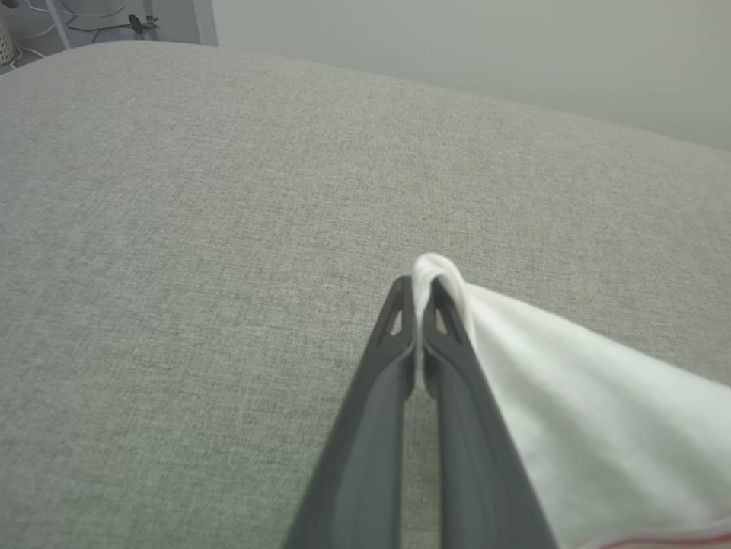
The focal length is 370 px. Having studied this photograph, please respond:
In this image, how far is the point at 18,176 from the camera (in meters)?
0.203

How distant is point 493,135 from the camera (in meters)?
0.267

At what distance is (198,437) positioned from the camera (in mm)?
129

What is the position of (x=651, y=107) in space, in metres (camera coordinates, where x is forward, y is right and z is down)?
(0.501, 0.433, -0.253)

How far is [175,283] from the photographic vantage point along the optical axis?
0.164m

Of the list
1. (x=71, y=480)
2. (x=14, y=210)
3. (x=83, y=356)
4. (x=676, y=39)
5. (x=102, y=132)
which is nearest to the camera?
(x=71, y=480)

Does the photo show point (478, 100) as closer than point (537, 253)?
No

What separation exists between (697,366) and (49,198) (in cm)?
31.9

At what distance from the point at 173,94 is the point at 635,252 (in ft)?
1.054

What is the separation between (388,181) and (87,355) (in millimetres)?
160

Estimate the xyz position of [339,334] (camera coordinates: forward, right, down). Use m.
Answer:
(0.153, -0.010, 0.024)

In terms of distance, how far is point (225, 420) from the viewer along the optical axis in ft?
0.435

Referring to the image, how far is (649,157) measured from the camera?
278 millimetres

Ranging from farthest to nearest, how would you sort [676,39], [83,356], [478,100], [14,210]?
[676,39] > [478,100] > [14,210] > [83,356]

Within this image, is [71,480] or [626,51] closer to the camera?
[71,480]

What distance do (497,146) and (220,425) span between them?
238 mm

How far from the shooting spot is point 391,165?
22.8 centimetres

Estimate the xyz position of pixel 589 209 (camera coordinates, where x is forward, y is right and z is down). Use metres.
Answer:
(0.216, 0.140, -0.041)

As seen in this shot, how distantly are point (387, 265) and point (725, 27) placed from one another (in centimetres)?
60.6

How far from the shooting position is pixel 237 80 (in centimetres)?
29.5

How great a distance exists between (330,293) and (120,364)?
0.264ft

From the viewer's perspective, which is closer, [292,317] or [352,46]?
[292,317]

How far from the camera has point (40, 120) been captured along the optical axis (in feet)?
0.795
